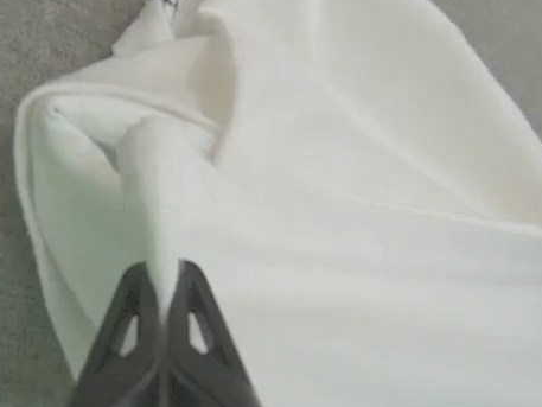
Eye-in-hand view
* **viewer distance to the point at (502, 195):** 27.1cm
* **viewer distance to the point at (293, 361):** 15.9cm
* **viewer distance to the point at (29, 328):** 13.1cm
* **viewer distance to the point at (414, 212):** 20.8cm
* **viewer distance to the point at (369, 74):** 23.8cm
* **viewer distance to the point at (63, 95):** 14.5cm
